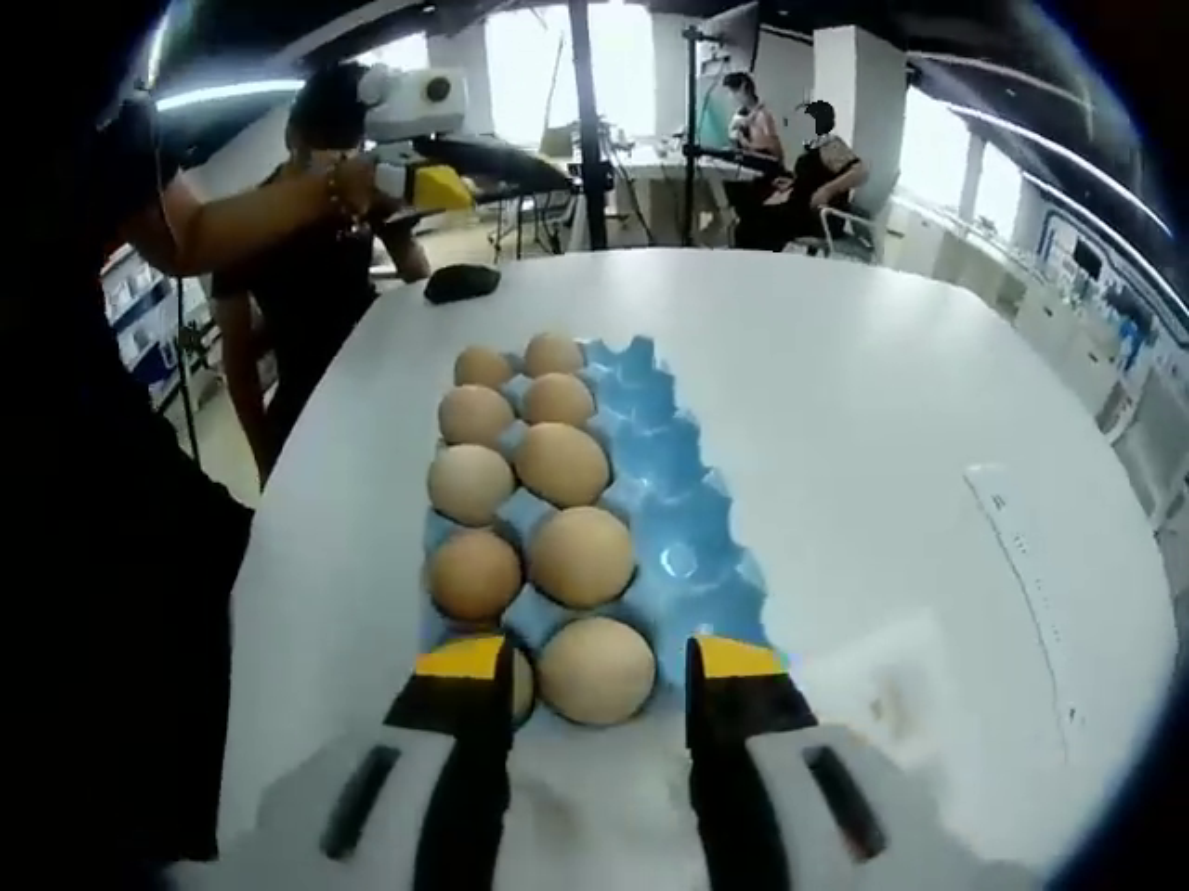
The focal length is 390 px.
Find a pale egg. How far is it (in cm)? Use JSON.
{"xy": [472, 481], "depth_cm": 17.2}
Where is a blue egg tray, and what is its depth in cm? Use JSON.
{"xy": [695, 583], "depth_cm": 16.1}
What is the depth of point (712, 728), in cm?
5.8
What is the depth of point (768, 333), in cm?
33.9
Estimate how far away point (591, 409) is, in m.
0.211
